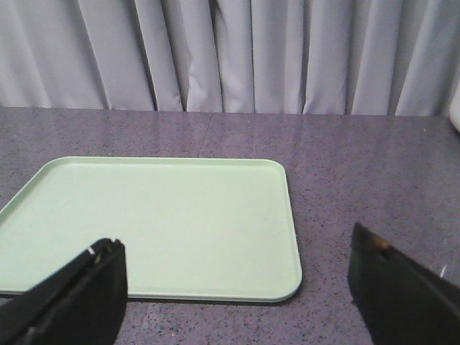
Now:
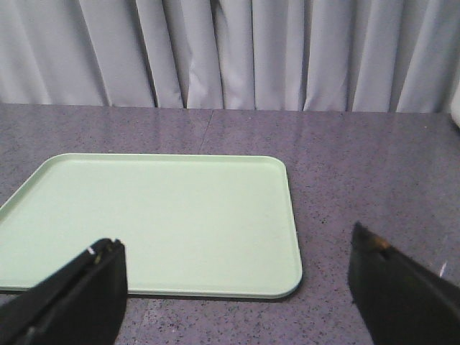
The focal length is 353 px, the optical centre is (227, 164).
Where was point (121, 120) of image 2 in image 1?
[121, 123]
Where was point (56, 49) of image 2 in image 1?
[56, 53]
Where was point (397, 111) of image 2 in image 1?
[396, 114]
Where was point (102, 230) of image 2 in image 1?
[101, 233]
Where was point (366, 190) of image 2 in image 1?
[366, 194]
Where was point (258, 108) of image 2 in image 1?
[257, 112]
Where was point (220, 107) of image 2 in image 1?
[219, 110]
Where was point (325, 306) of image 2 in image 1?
[325, 310]
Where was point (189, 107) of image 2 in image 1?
[189, 110]
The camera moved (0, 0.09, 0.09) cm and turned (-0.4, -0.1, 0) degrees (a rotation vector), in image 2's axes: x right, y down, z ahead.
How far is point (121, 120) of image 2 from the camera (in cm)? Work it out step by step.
Match in image 1: (121, 123)
Lens distortion: small
Corrected for the turn = (121, 123) rotated by (0.4, 0.1, 0) degrees = (122, 121)
Shift in x = 122 - 121 = 1 px, too small to triangulate
Depth: about 74.1 cm
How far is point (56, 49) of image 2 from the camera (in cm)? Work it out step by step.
Match in image 1: (56, 53)
Lens distortion: small
Corrected for the turn = (56, 53) rotated by (0.4, 0.1, 0) degrees = (56, 50)
Shift in y = 50 - 49 = 1 px, too small to triangulate
Depth: about 75.1 cm
